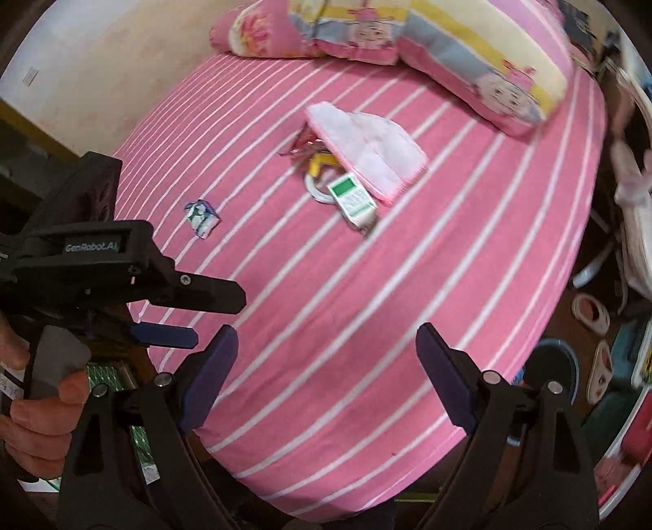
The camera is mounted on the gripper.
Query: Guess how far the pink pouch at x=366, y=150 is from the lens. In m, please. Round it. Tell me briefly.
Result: Roughly 0.34 m from the viewpoint.
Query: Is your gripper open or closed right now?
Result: Open
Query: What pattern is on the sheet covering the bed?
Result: Pink with white stripes
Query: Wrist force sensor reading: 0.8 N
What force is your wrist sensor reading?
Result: 0.8 N
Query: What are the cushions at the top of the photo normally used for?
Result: They are used to support someone's head or body while they rest.
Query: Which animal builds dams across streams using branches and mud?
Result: The beaver
